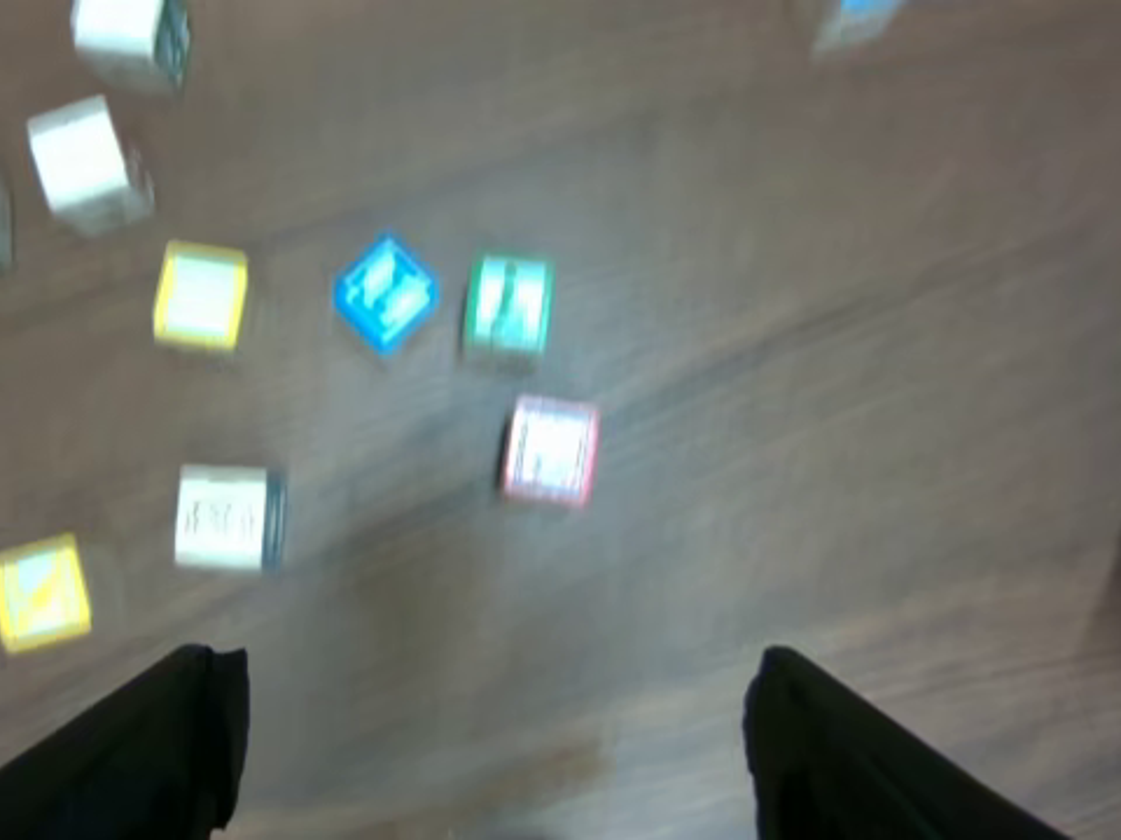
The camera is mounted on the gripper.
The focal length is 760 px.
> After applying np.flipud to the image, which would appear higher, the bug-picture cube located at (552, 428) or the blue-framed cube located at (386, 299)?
the bug-picture cube
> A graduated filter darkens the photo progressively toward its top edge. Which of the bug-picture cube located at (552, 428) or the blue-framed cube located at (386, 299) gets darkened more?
the blue-framed cube
